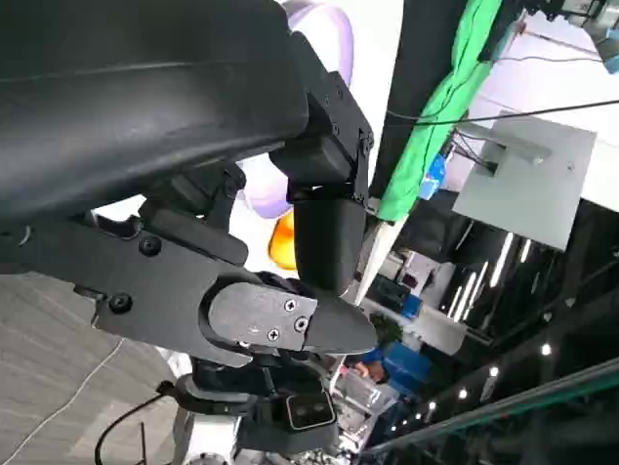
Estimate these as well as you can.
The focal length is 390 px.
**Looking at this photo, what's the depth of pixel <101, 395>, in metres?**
1.62

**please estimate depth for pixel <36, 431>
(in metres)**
1.37

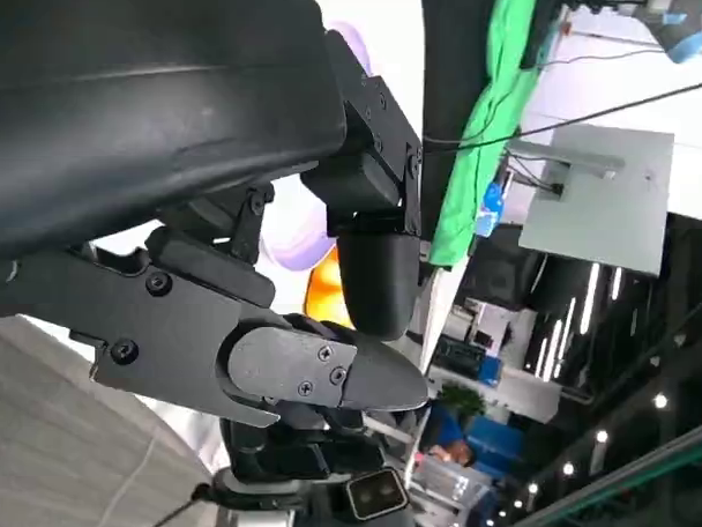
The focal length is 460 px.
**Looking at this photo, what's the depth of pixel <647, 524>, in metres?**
2.96

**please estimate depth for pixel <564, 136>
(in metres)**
1.41

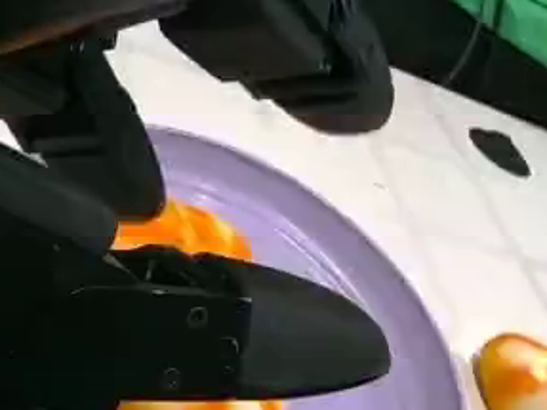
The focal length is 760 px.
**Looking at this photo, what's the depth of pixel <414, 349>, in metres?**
0.33

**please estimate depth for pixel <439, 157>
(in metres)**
0.54

